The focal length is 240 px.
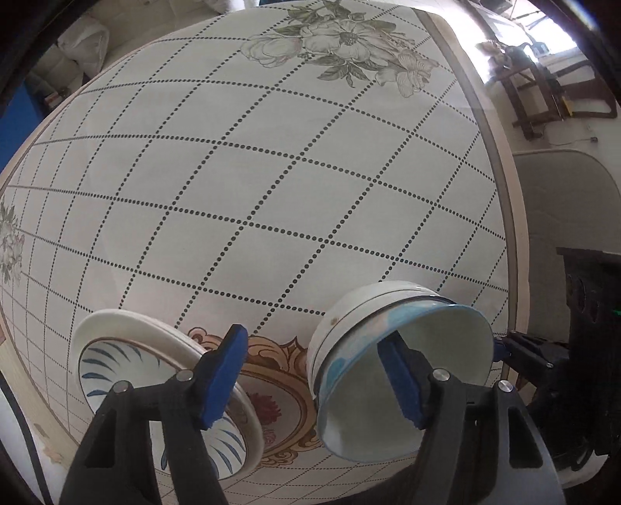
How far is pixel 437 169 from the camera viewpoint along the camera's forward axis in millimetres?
184

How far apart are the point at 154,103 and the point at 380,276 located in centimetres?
25.3

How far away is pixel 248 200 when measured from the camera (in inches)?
6.60

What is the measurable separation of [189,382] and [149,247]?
0.448 feet

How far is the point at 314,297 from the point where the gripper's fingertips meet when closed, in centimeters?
5.8

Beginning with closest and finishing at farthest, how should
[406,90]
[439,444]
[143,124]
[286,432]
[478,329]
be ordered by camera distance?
[439,444] → [478,329] → [143,124] → [406,90] → [286,432]

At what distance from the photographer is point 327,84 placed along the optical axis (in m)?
0.158

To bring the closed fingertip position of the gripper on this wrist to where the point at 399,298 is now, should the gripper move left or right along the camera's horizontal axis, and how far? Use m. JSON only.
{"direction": "right", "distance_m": 0.045}

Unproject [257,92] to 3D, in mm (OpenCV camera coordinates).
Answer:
(-44, -139, 152)

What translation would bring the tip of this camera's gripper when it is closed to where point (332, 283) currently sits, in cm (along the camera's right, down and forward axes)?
(1.7, -1.9, 5.7)

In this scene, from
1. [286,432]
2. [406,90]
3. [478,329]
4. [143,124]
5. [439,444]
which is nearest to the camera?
[439,444]

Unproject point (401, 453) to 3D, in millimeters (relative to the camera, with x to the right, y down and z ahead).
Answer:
(61, 129, 116)

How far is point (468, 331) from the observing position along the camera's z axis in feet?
0.422

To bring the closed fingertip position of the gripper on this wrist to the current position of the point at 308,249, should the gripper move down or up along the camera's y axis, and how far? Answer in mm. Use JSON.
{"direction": "up", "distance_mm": 46}

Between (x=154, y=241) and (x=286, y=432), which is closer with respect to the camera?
(x=154, y=241)

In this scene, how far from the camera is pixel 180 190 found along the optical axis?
6.22 inches

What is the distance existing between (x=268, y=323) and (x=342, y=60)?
241 mm

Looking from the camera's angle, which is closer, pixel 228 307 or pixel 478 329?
pixel 478 329

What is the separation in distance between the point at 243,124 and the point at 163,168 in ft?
0.240

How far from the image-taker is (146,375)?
6.08 inches

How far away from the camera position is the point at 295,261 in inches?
7.11

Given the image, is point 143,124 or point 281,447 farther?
point 281,447

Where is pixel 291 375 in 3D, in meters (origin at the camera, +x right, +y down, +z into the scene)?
(-0.018, 0.100, 0.197)

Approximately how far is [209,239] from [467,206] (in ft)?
0.778

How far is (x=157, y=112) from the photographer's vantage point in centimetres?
14.1

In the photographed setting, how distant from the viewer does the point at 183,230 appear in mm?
164

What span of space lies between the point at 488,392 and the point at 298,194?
0.553 feet
